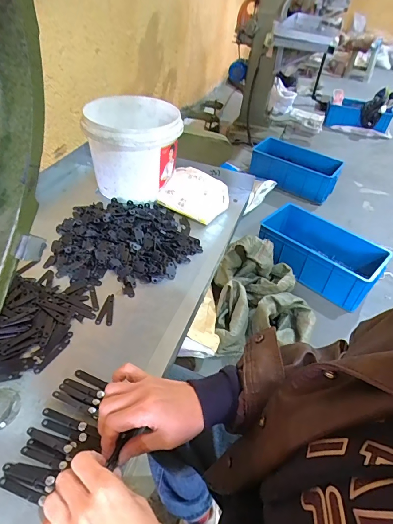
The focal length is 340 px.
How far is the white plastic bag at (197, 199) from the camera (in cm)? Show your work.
Edge pixels: (168, 181), (226, 210)
Actual size ≈ 12.5 cm
Size in the image = sqrt((226 - 168)^2 + (210 - 181)^2) = 65 px
Distance = focal length * actual size / size in the image = 340 * 12.5 / 65 = 65.4 cm
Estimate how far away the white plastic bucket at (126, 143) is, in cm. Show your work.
Edge pixels: (133, 95), (133, 203)
Actual size ≈ 21.7 cm
Size in the image = 203 - 95 = 108 px
Distance = focal length * actual size / size in the image = 340 * 21.7 / 108 = 68.3 cm
